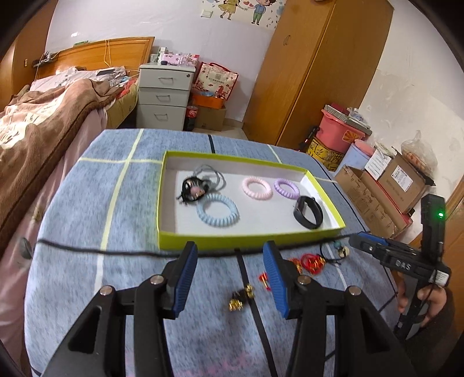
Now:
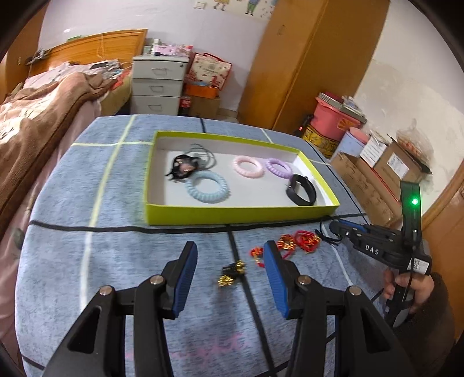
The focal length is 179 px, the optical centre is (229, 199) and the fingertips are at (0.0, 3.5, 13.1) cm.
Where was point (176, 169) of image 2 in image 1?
[187, 192]
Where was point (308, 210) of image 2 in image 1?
[315, 234]
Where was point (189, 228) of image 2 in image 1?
[201, 253]
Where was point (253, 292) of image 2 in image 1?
[261, 314]
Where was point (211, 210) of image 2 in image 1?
[222, 235]
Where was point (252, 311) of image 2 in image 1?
[259, 332]
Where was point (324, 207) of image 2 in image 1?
[331, 230]
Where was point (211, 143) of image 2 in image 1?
[220, 163]
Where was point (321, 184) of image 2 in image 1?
[327, 204]
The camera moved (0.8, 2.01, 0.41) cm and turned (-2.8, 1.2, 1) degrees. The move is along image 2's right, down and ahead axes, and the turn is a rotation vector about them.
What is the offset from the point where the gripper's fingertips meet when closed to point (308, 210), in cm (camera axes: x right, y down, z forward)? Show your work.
Match in image 1: (315, 234)
Lens distortion: too large to triangulate
Depth ≈ 22.4 cm
Right of the camera ≈ 10.6 cm
Down from the camera ≈ 1.5 cm
Offset = (right, down, depth) - fingertips = (10.6, 1.5, 22.4) - (0.0, 3.5, 13.1) = (10.6, -2.0, 9.3) cm
Between the fingers? no
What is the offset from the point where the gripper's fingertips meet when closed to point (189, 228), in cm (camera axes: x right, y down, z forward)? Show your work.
Match in image 1: (201, 253)
Lens distortion: too large to triangulate
Depth ≈ 18.5 cm
Right of the camera = (x - centre x) · depth / focal length = (189 - 229) · 18.5 / 179 = -4.1 cm
Down from the camera = (y - centre y) · depth / focal length = (228 - 199) · 18.5 / 179 = 3.0 cm
Offset = (right, down, depth) - fingertips = (-4.1, 3.0, 18.5) - (0.0, 3.5, 13.1) = (-4.1, -0.5, 5.4) cm
Between the fingers? no
